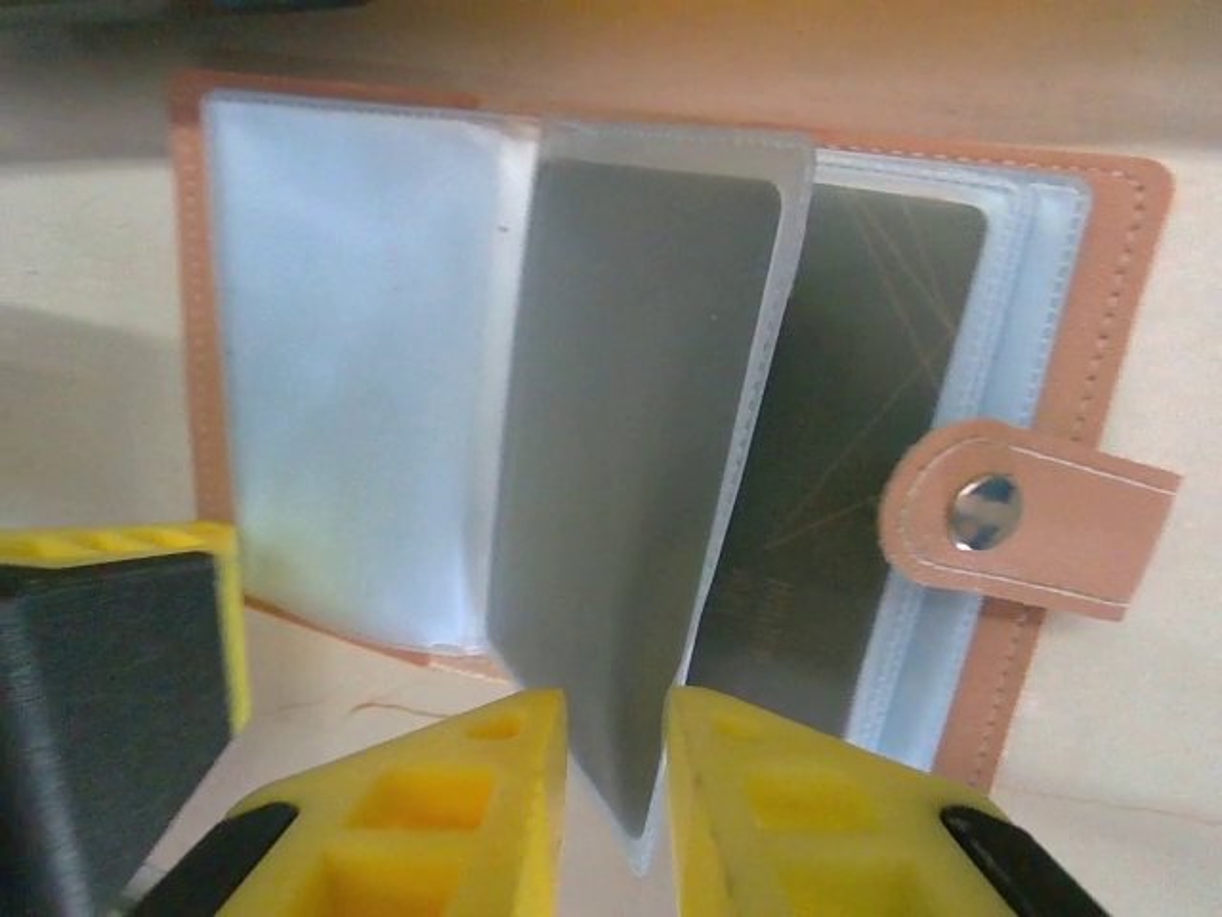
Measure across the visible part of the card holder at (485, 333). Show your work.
Real size ≈ 16.7 cm
Opposite edges: (193, 446), (1153, 538)
Size in the image = √((1153 − 193)² + (538 − 446)²) = 964 px
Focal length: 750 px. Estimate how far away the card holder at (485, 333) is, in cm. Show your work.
Depth = focal length × real size / size in the image = 750 × 16.7 / 964 = 13.0 cm
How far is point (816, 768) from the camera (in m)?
0.07
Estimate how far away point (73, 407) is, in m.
0.16
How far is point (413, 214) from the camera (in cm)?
12.6
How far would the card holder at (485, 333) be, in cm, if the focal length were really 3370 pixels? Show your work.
Depth = focal length × real size / size in the image = 3370 × 16.7 / 964 = 58.4 cm
